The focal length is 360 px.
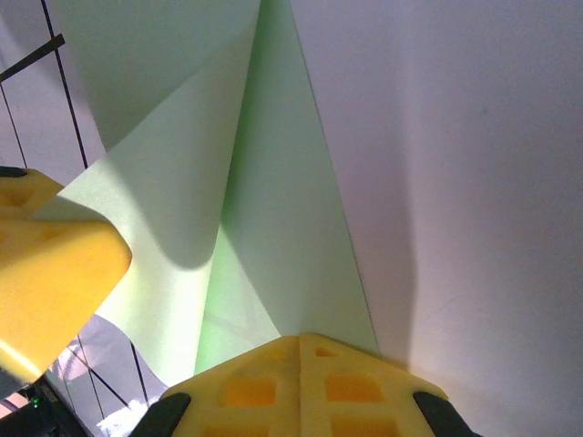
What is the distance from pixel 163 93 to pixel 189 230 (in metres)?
0.04

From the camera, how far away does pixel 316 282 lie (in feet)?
0.28

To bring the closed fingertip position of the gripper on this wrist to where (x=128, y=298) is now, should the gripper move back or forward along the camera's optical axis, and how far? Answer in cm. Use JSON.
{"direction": "forward", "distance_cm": 2.0}

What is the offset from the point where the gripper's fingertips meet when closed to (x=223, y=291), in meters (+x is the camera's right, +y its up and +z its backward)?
(-0.023, 0.013, -0.020)

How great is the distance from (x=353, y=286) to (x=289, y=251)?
0.061 ft

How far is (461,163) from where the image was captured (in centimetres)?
5.6

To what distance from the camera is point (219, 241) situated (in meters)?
0.11

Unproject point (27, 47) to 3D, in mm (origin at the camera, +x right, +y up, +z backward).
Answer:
(-122, 81, -165)

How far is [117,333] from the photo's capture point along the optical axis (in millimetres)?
195

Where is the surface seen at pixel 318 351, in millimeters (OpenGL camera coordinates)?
(6, -29, -81)

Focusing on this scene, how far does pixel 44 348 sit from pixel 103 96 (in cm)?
8.7

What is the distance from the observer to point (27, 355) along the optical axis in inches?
3.28

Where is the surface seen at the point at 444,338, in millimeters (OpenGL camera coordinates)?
(29, -22, -67)

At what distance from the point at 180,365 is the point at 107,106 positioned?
9.7 cm

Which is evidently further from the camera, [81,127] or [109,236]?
[81,127]

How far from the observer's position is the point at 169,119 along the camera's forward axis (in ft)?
0.27

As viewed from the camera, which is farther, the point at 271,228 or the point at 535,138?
the point at 271,228

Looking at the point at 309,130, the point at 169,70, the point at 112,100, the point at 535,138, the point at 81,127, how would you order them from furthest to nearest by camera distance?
the point at 81,127, the point at 112,100, the point at 169,70, the point at 309,130, the point at 535,138

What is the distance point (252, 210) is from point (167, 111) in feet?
0.10

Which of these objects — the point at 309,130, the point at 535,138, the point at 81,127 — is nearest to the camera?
the point at 535,138

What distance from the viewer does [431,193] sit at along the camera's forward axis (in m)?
0.06

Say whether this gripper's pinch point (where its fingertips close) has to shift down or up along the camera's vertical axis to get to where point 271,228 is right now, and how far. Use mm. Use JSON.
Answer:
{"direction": "up", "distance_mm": 33}

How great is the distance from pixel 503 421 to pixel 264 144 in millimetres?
72

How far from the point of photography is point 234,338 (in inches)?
4.57

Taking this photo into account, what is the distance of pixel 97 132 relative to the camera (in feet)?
0.46

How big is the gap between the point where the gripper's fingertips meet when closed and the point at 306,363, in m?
0.02

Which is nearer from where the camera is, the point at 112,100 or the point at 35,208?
the point at 35,208
